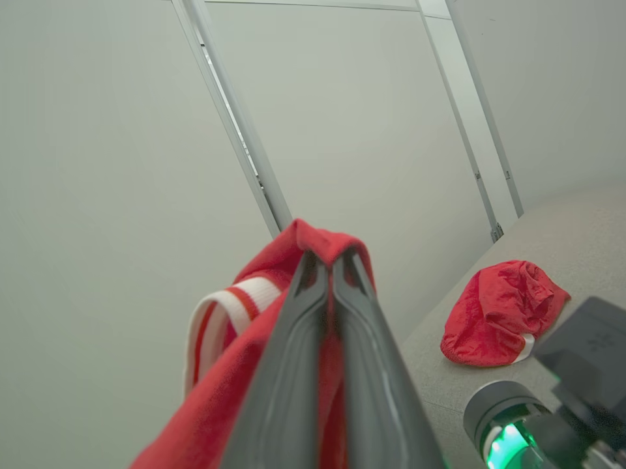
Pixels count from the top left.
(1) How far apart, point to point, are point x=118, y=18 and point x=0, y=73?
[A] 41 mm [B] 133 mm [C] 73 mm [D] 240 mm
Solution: D
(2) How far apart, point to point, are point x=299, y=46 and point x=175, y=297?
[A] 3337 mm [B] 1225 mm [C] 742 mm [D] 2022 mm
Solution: C
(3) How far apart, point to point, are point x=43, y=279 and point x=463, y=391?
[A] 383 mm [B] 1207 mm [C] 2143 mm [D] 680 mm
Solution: D
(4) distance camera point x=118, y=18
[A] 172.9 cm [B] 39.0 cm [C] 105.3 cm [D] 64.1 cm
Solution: D
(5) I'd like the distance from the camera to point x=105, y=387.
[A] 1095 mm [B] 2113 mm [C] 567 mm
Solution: C
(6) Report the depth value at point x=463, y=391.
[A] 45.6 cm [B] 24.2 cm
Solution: A
